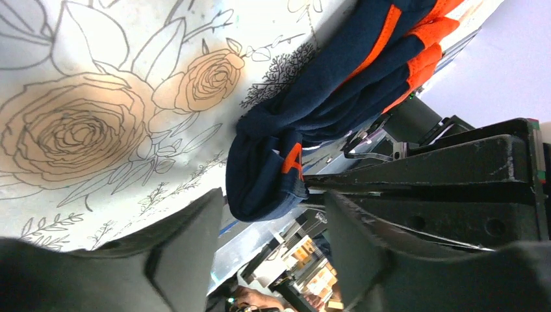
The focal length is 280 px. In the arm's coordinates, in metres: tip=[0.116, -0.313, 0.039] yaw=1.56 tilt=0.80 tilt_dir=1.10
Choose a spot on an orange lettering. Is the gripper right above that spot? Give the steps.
Orange lettering: at (292, 162)
Where the gripper would land: (236, 155)
Error right in the image ≈ 0.013 m
Error up in the image ≈ 0.024 m, ignoring height (the point only appears below the landing spot because of the viewpoint)
Image right, in the arm's axes = (cos(yaw), sin(yaw)) = (cos(1.56), sin(1.56)) = (0.011, 1.000)
Image up, in the arm's axes = (-sin(yaw), cos(yaw)) = (-1.000, 0.011)
Move = error right * image right + error up * image up = 0.013 * (0.011, 1.000) + 0.024 * (-1.000, 0.011) = (-0.024, 0.013) m
Target = tip + move = (0.116, -0.313) + (-0.024, 0.013) = (0.092, -0.300) m
Length of the move = sqrt((-0.024)^2 + 0.013^2) = 0.027 m
Lined up (within 0.02 m)? 0.027 >= 0.02, so no
